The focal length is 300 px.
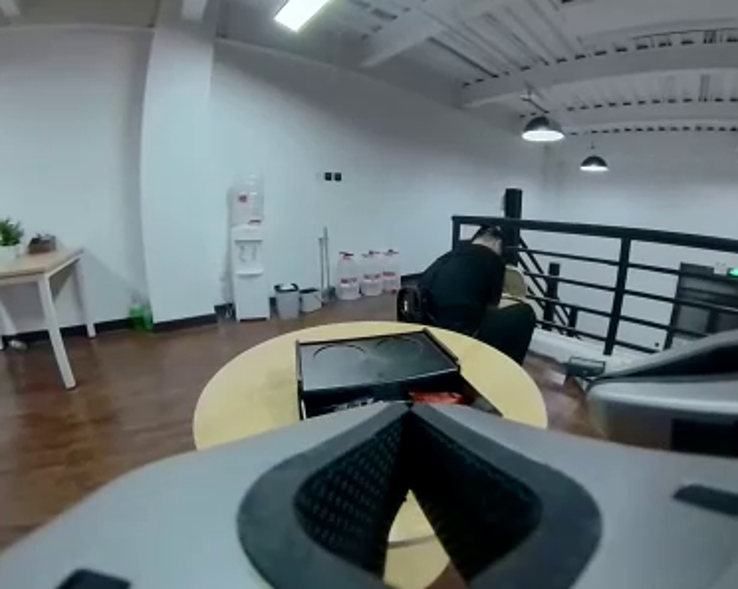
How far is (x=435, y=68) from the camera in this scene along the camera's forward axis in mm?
3211

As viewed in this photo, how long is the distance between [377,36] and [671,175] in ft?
17.693

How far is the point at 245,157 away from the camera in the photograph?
8.346 ft

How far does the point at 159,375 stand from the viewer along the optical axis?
5.795ft

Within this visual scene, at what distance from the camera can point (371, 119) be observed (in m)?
3.116

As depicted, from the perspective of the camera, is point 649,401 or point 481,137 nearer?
point 649,401

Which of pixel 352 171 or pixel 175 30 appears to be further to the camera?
pixel 352 171

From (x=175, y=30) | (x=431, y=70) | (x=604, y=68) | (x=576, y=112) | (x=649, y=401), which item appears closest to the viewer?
(x=649, y=401)

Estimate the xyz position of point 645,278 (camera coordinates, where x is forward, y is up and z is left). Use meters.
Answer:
(3.772, 0.129, -4.542)

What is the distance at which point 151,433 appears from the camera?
50.40 inches

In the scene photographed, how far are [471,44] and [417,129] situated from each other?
4.096ft

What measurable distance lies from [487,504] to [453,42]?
3.852m

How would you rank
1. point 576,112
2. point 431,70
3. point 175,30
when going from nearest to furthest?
point 175,30 < point 431,70 < point 576,112

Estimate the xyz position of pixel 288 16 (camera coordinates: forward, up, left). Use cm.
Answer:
(155.6, 189.2, 62.3)

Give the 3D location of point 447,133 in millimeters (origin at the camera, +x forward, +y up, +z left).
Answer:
(3739, 2257, -1075)

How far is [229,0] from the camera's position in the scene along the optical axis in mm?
1908

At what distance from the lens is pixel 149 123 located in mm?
1899

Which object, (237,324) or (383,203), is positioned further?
(383,203)

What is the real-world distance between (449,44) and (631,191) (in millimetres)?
4347

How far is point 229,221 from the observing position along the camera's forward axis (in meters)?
2.619

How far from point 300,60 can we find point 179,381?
302.3 centimetres

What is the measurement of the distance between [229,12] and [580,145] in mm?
6120

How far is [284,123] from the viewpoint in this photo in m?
2.639
